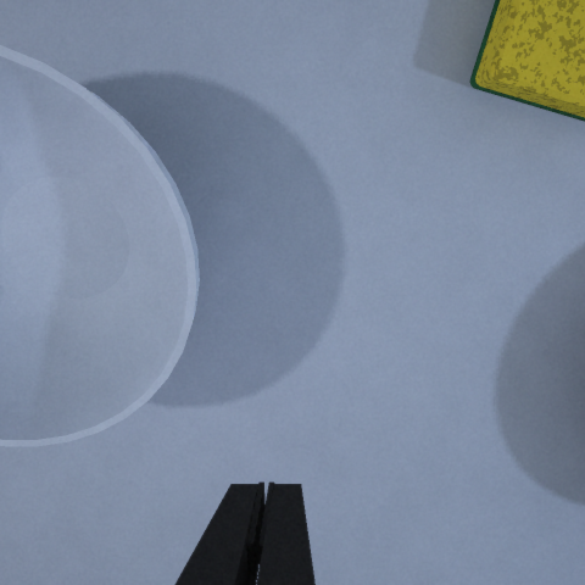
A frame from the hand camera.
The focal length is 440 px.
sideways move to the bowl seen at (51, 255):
116 millimeters to the left
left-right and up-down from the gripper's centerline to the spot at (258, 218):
19 millimeters to the left; 36 millimeters up
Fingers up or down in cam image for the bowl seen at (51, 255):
Up
